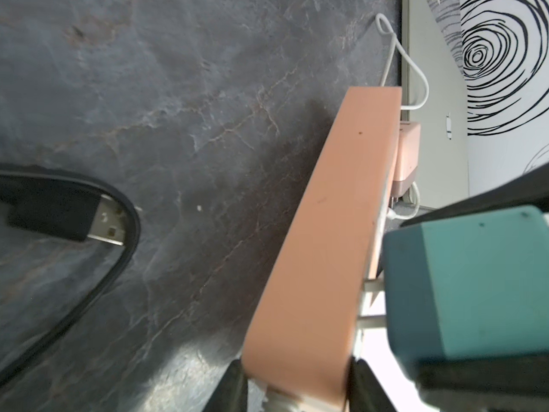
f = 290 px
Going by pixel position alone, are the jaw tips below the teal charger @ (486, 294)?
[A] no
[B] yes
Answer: B
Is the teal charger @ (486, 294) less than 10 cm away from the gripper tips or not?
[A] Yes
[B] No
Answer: A
